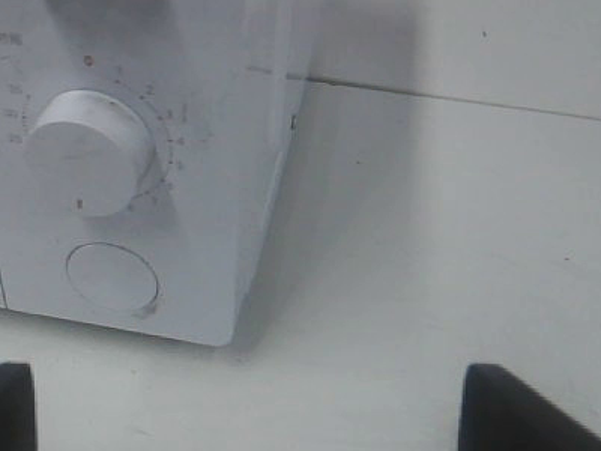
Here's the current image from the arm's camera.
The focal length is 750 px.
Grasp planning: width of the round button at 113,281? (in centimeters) 4 centimetres
